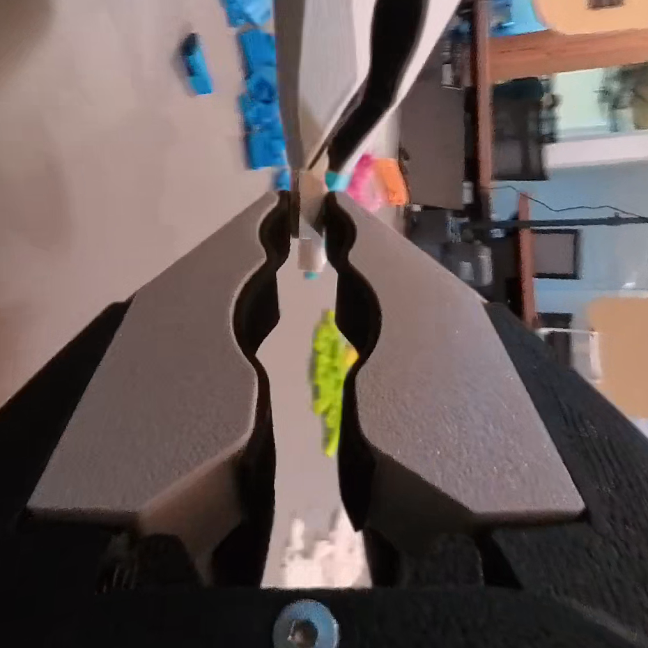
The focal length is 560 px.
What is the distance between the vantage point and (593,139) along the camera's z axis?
12.773ft

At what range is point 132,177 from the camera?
16.2 centimetres

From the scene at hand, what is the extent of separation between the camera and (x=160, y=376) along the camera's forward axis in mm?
83

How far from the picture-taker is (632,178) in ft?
12.776

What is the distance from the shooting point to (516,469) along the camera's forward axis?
0.073 m

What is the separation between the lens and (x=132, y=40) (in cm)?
15.8

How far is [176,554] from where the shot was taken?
63 millimetres

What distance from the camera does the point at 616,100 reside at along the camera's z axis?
416.3cm
